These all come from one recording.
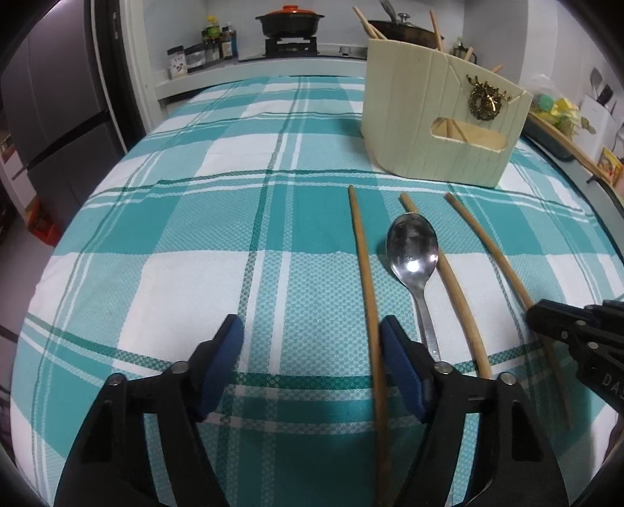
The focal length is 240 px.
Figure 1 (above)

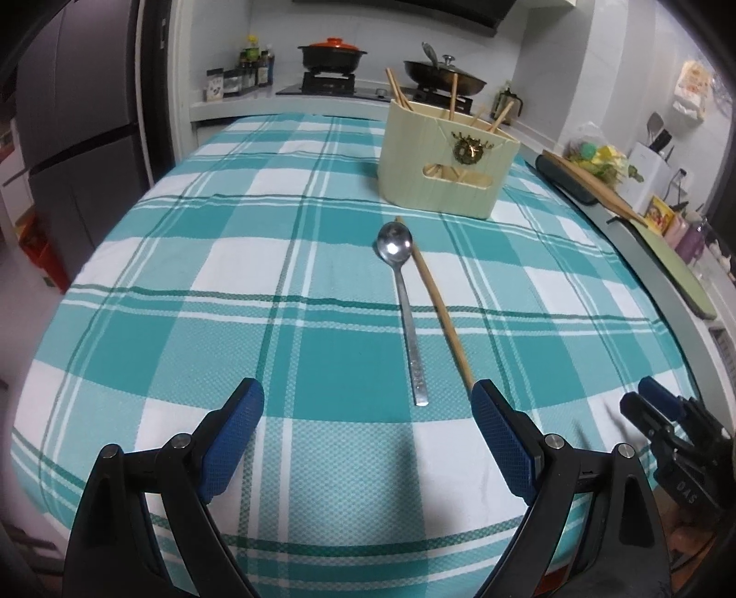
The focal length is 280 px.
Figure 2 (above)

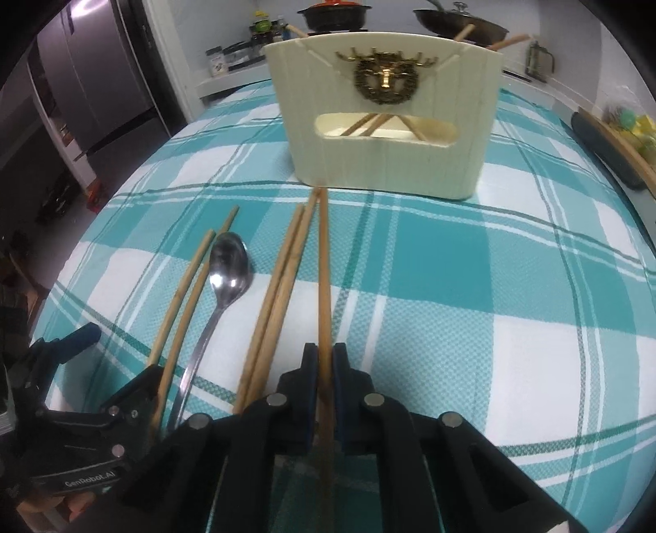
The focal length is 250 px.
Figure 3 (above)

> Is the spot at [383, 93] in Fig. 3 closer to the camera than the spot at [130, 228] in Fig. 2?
Yep.
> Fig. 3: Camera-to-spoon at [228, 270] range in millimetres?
142mm.
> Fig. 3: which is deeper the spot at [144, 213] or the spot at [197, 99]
The spot at [197, 99].
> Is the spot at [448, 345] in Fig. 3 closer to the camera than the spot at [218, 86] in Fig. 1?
Yep.
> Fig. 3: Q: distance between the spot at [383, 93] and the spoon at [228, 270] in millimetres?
142mm.
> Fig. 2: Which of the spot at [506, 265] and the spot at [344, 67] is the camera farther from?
The spot at [344, 67].
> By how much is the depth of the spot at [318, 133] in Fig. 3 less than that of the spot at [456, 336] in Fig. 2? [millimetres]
55mm.
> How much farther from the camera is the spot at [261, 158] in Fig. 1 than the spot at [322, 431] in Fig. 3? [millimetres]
118mm.
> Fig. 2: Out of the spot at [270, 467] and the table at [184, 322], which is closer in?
The spot at [270, 467].
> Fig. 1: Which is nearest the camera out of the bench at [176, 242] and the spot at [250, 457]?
The spot at [250, 457].
